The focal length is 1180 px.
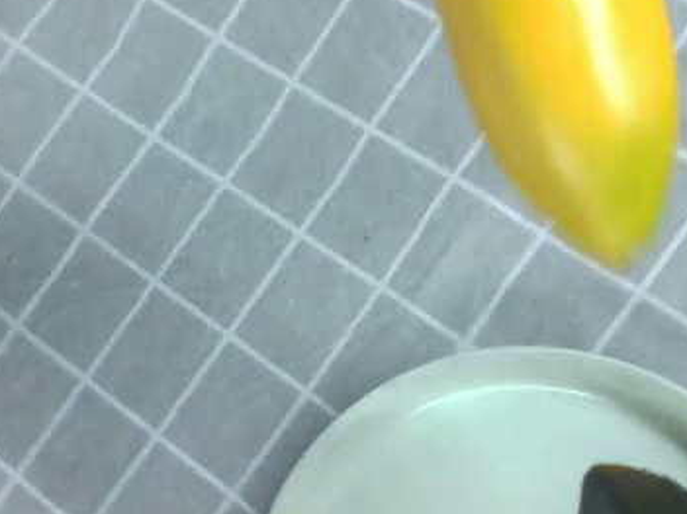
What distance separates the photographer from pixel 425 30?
488mm

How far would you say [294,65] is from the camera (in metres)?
0.500

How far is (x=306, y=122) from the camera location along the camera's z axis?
0.493 meters

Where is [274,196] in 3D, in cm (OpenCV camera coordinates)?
(-2.8, -2.5, 48.9)

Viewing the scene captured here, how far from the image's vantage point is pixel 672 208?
17.51 inches

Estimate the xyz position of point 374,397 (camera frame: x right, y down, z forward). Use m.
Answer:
(0.012, 0.053, 0.441)

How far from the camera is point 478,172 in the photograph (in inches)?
18.41

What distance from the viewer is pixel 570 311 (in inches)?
17.57

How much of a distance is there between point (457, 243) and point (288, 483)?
0.113m

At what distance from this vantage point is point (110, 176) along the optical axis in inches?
20.22

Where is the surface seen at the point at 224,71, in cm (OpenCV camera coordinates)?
(-5.1, -8.0, 51.0)

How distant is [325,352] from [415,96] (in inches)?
4.29

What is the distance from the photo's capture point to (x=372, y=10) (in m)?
0.497

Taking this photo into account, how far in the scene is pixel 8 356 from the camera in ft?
1.664

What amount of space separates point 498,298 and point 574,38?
0.270m

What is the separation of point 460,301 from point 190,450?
12.4 cm

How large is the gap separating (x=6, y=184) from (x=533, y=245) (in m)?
0.237
